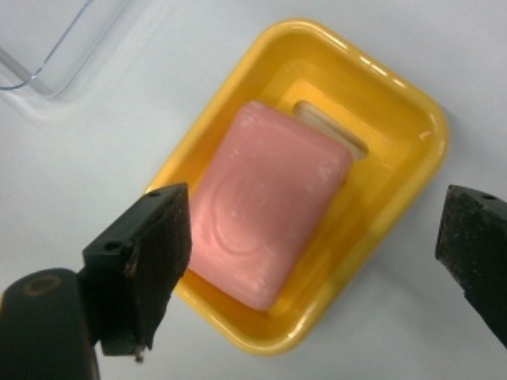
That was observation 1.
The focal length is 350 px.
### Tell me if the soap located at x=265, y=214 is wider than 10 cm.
No

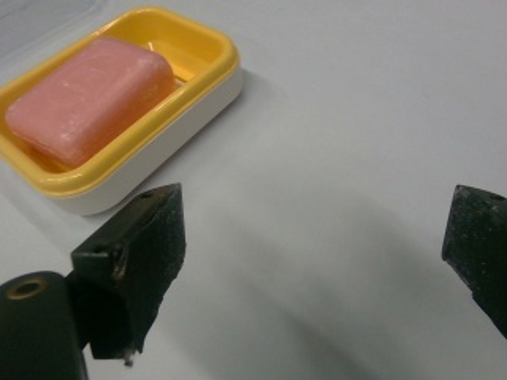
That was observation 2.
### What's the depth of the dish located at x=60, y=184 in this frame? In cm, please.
Roughly 15.1 cm

